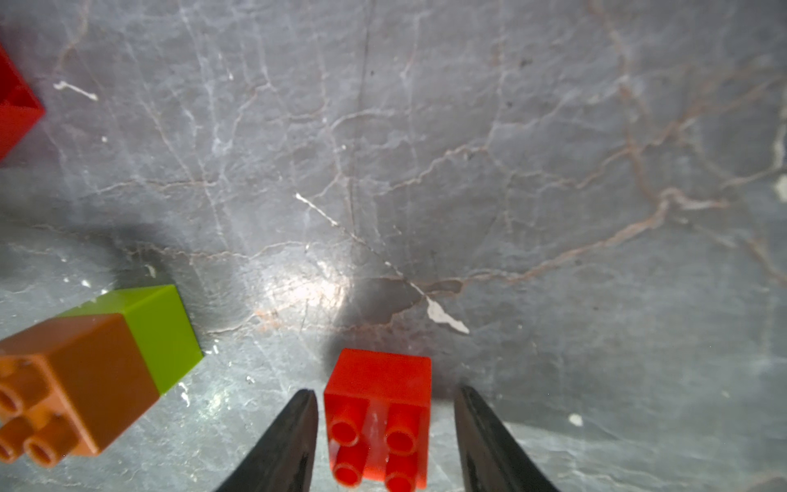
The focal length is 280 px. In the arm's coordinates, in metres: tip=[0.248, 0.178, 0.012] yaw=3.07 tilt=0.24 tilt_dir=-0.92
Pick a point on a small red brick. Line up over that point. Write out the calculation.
Small red brick: pixel (379, 404)
Spot straight below the gripper: (387, 401)
Gap right in the picture ≈ -0.001 m
Gap up in the picture ≈ 0.010 m
Picture right, in the arm's axes = (cos(yaw), sin(yaw)) = (cos(3.07), sin(3.07)) = (-0.997, 0.072)
Picture up, in the arm's axes = (-sin(yaw), cos(yaw)) = (-0.072, -0.997)
Move = gap right · picture right + gap up · picture up = -0.001 · (-0.997, 0.072) + 0.010 · (-0.072, -0.997) = (0.000, -0.010) m
Goal = tip + move = (0.248, 0.178) + (0.000, -0.010) = (0.248, 0.168) m
Length of the move = √(0.000² + (-0.010)²) = 0.010 m
Already lined up (within 0.02 m)? 0.010 < 0.02, so yes
